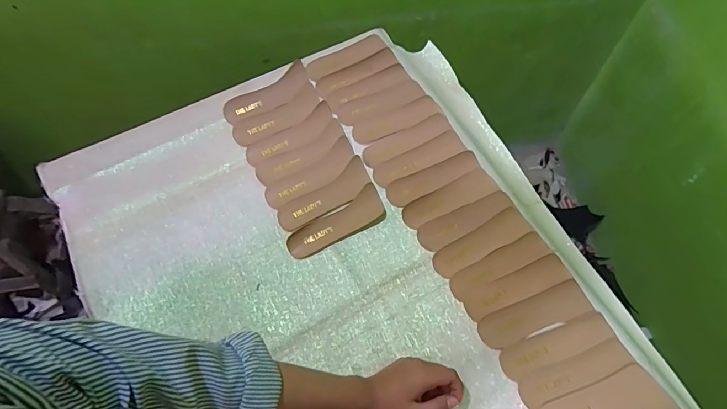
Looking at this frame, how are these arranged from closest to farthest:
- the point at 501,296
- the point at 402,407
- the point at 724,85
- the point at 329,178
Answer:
the point at 402,407, the point at 501,296, the point at 329,178, the point at 724,85

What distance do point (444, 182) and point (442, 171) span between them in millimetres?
17

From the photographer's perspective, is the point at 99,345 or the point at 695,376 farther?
the point at 695,376

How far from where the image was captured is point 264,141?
70.0 centimetres

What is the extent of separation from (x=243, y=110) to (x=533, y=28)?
0.73 m

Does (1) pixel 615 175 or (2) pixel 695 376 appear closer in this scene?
(2) pixel 695 376

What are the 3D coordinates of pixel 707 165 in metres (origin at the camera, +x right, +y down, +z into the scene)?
(0.734, -0.082, 0.896)

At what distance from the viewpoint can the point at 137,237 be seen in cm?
64.1

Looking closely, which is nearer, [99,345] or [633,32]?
[99,345]

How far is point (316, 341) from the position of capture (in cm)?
56.6

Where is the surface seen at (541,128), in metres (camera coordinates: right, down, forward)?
(0.584, -0.249, 1.391)

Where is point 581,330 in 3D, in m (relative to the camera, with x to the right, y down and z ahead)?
(0.280, 0.162, 0.548)

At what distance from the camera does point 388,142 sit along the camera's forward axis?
685 millimetres

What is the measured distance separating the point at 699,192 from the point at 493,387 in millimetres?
754

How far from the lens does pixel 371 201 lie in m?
0.64

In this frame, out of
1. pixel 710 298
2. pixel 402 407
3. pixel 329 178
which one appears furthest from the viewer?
pixel 710 298

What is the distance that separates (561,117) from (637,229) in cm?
41.0

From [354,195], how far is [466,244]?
17.8cm

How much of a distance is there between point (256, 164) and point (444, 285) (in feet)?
1.11

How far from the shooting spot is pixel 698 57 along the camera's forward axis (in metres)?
0.87

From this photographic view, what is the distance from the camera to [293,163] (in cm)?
67.7

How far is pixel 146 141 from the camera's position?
70.8cm

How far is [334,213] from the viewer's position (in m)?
0.64
